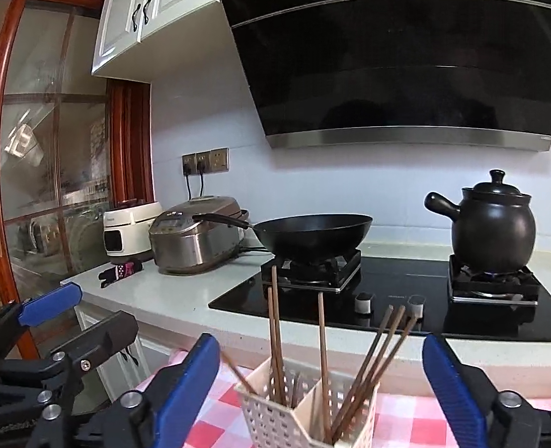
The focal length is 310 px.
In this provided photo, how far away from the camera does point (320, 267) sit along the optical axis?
72.6cm

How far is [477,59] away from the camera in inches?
22.47

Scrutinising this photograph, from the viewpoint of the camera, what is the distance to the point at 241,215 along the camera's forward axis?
1.102 metres

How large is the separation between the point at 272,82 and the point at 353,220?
478mm

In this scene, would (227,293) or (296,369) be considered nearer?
(296,369)

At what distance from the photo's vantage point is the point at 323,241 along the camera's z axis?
2.228ft

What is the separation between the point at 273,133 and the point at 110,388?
1220 mm

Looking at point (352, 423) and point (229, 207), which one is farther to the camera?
point (229, 207)

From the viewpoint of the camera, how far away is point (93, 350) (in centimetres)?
11.8

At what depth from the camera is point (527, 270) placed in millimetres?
535

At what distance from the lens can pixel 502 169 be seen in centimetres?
76.3

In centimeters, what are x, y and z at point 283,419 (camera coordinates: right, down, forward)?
(0.2, 20.8, 28.2)

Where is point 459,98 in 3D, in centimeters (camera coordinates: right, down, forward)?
(47.0, -35.2, 66.3)

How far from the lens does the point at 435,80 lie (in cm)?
66.5

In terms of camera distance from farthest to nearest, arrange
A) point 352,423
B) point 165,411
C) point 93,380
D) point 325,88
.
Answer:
1. point 93,380
2. point 325,88
3. point 352,423
4. point 165,411

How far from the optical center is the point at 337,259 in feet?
2.425

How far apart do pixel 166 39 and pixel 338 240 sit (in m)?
0.937

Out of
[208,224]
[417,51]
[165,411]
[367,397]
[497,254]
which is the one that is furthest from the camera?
[208,224]

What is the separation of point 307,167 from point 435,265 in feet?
1.801

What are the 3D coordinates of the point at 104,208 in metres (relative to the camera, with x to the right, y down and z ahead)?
(-0.878, -0.099, 1.392)

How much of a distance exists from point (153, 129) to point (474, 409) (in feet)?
5.294

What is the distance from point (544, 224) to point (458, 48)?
24.62 inches

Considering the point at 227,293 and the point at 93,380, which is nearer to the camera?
the point at 227,293
